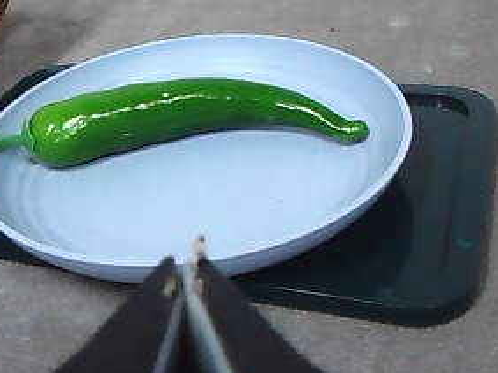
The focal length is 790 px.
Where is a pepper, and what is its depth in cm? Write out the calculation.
Pixel: (94, 125)
Opposite edges: (22, 130), (324, 106)
Size in pixels = √((324 - 22)² + (130 - 106)²) = 303 px
Real size ≈ 14.3 cm
Distance from the camera = focal length · real size / size in pixels = 790 · 14.3 / 303 = 37.3 cm
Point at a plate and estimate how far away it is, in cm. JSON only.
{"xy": [266, 196], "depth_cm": 34.4}
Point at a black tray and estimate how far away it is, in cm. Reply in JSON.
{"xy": [407, 263], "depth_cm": 30.1}
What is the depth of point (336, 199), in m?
0.331
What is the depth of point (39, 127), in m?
0.372
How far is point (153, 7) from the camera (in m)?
0.556
